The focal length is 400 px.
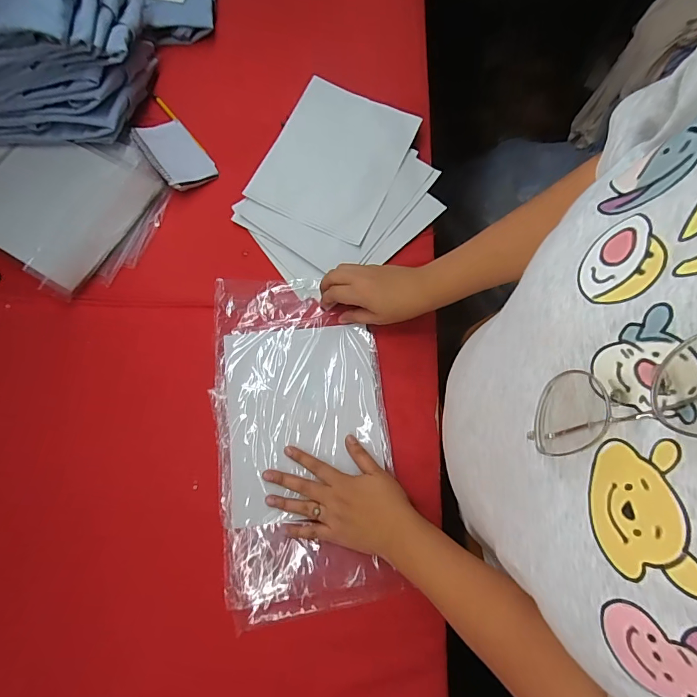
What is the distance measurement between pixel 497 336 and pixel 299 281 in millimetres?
368

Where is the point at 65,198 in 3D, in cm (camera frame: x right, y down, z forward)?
(-43.8, -23.2, 61.2)

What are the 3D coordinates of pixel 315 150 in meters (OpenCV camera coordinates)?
(-0.054, -0.324, 0.647)

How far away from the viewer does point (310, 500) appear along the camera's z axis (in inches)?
19.95

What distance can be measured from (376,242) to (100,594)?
24.04 inches

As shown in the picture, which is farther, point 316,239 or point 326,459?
point 316,239

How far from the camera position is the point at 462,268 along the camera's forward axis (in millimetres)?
467

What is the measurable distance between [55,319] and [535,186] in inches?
53.83

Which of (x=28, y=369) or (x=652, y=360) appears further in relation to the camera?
(x=28, y=369)

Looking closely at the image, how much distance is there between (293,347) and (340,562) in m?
0.286

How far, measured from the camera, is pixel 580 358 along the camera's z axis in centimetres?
21.2

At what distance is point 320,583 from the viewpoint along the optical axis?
47.8cm

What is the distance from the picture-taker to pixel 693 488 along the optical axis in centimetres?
15.5

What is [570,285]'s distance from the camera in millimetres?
220

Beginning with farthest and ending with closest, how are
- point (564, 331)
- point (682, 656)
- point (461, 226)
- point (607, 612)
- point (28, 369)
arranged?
point (461, 226)
point (28, 369)
point (564, 331)
point (607, 612)
point (682, 656)

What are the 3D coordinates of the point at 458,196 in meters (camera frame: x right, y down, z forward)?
(0.365, -0.505, 1.319)

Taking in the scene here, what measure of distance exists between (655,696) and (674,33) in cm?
144.8

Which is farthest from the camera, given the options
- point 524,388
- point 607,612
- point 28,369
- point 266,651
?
point 28,369

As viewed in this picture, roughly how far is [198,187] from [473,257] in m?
0.455

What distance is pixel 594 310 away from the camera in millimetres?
206

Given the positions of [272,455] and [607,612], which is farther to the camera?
[272,455]

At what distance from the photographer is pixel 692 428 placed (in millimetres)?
164

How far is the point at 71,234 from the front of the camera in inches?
23.92
